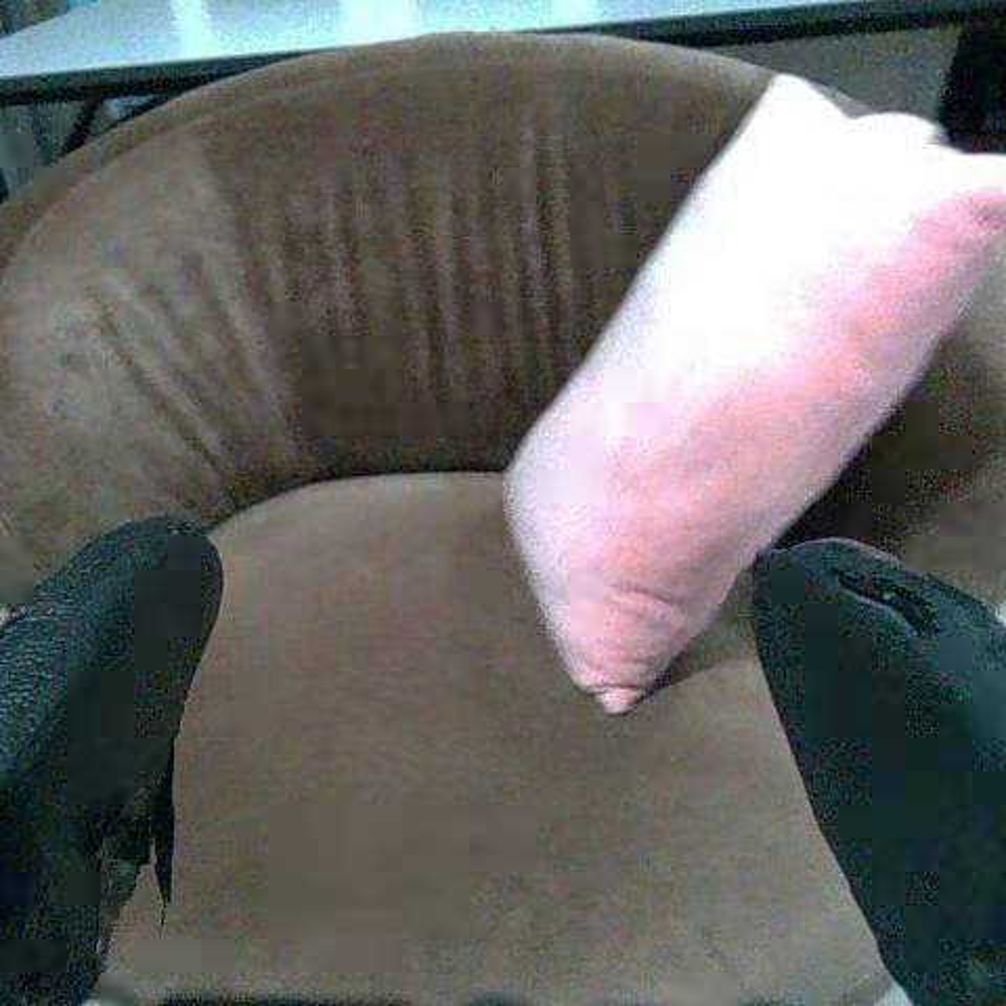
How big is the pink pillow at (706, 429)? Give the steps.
Real size ≈ 37.9 cm
Endpoints: (556, 647), (919, 121)
Size in the image = √((919 − 556)² + (647 − 121)²) = 639 px
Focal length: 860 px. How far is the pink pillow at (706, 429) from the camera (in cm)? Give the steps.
Depth = focal length × real size / size in the image = 860 × 37.9 / 639 = 51.0 cm
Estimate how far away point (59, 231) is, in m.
0.708
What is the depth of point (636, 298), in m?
0.610
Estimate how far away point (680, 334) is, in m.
0.528
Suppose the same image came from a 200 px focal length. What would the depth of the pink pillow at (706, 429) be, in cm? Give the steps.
Depth = focal length × real size / size in the image = 200 × 37.9 / 639 = 11.9 cm
